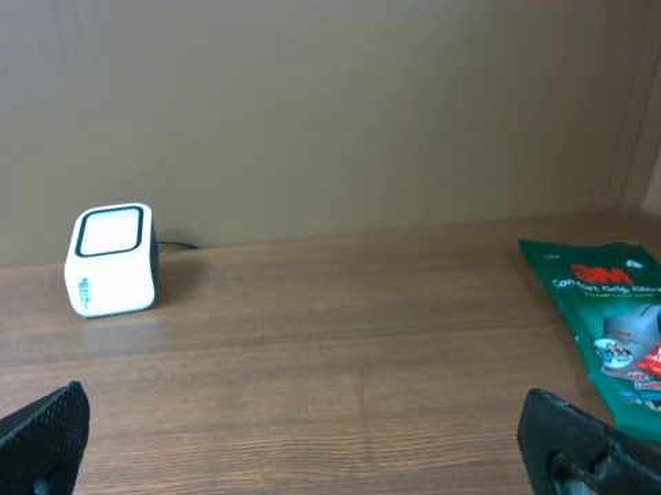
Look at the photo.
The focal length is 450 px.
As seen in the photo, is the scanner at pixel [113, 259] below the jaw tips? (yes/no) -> no
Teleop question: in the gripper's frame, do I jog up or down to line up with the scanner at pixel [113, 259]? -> down
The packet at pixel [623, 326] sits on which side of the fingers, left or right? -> right
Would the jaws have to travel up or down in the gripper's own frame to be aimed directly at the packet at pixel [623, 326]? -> down
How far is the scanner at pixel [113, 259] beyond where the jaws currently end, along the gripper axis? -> approx. 35.9cm
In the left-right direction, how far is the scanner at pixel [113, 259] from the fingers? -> left by 20.9cm
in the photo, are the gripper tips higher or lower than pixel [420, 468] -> higher
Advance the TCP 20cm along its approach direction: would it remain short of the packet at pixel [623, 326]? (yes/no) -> yes
